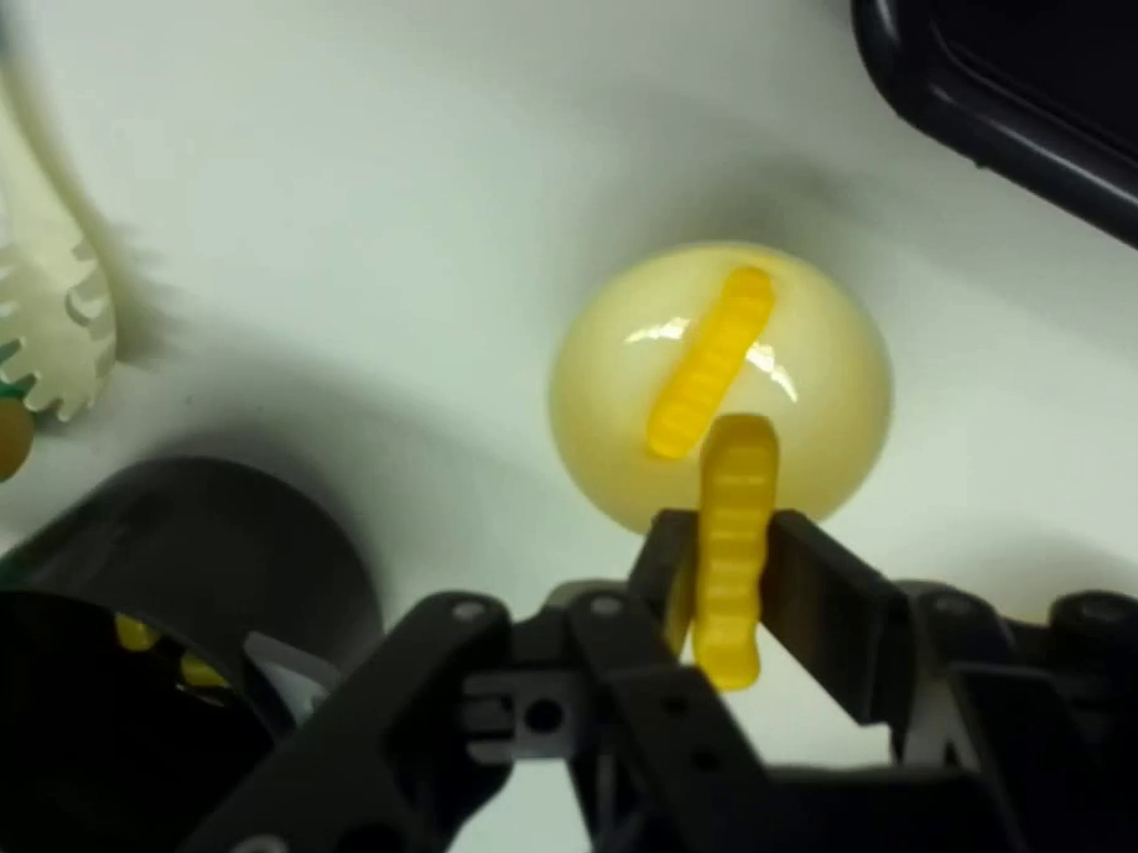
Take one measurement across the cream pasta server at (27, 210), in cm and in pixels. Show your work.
Actual size ≈ 9.7 cm
Edge pixels: (3, 70), (65, 421)
Size in pixels = sqrt((65 - 3)^2 + (421 - 70)^2) = 356 px
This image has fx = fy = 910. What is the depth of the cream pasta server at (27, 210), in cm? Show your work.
Distance from the camera = focal length * actual size / size in pixels = 910 * 9.7 / 356 = 24.8 cm
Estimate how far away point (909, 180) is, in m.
0.22
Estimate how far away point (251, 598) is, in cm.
24.2
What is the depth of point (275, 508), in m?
0.28
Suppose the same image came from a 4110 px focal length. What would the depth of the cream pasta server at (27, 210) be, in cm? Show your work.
Distance from the camera = focal length * actual size / size in pixels = 4110 * 9.7 / 356 = 112.0 cm
